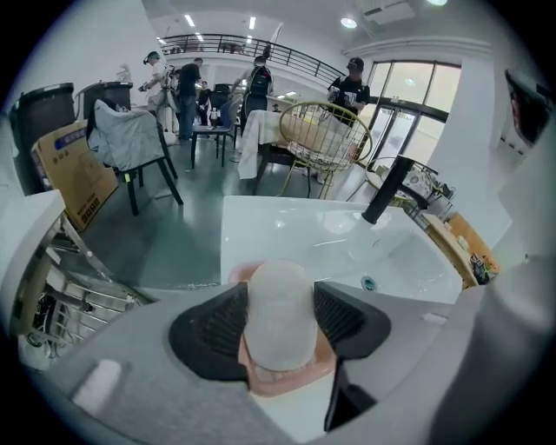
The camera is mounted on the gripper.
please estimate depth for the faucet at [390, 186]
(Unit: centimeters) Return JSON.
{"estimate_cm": 24.7}

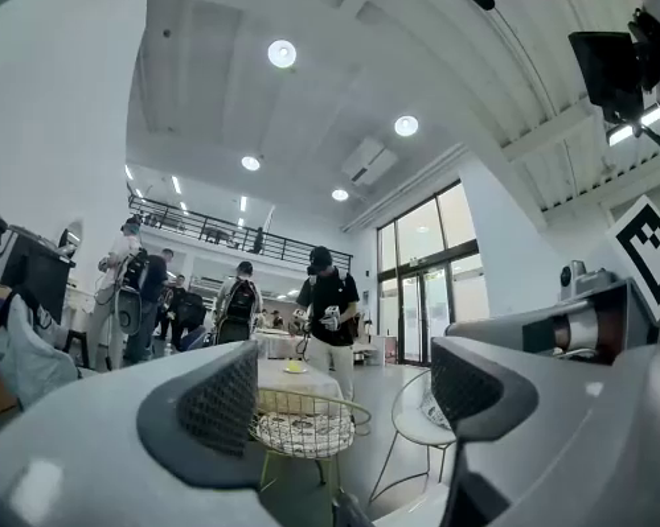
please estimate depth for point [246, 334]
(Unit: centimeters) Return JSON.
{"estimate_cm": 197.7}

